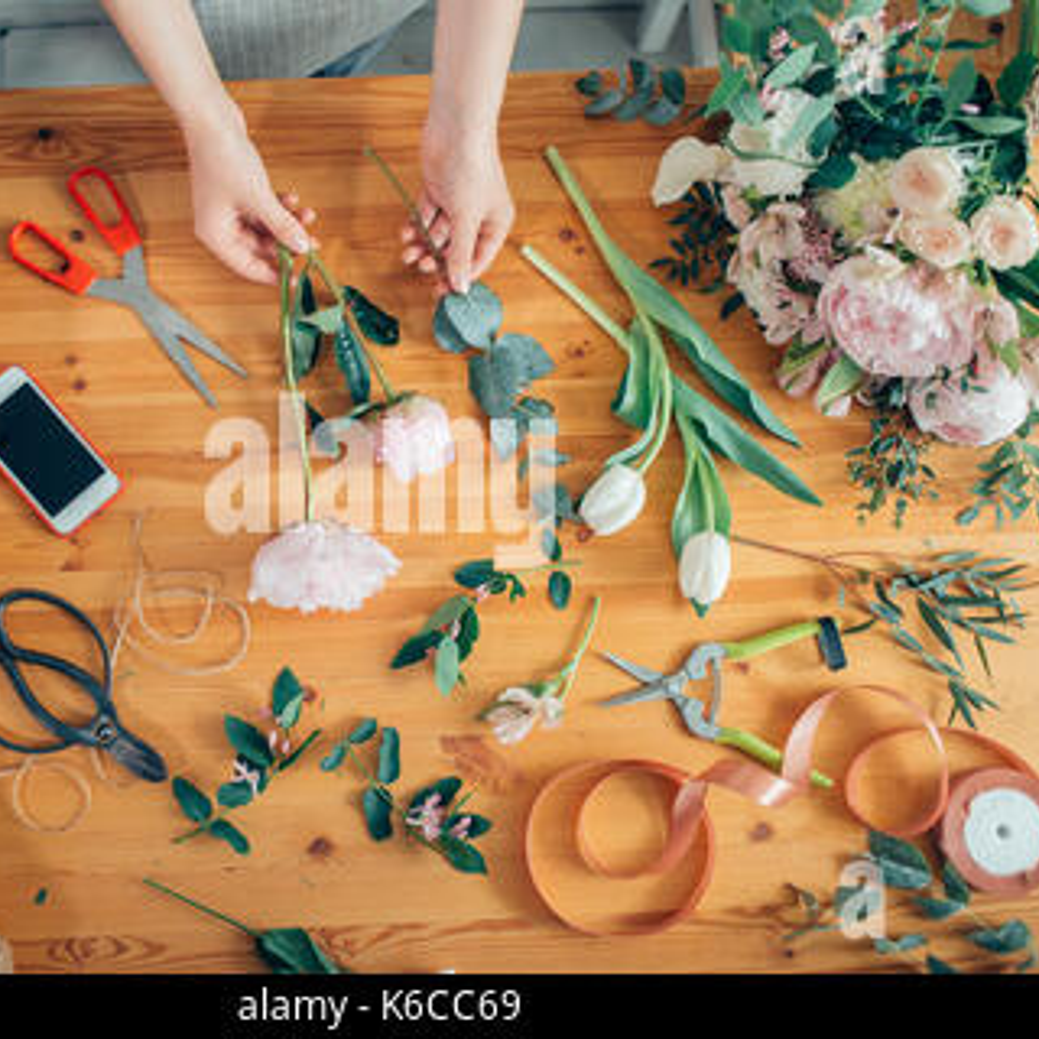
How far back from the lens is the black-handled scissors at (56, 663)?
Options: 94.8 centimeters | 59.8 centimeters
94.8 centimeters
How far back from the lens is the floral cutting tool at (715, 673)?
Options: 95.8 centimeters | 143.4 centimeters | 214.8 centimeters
95.8 centimeters
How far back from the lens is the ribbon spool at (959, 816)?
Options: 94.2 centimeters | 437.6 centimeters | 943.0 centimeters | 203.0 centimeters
94.2 centimeters
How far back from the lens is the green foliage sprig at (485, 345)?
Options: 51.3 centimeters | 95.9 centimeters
95.9 centimeters
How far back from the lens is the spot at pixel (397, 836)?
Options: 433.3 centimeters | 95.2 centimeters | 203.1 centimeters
95.2 centimeters
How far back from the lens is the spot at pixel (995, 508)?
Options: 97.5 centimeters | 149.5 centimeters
97.5 centimeters
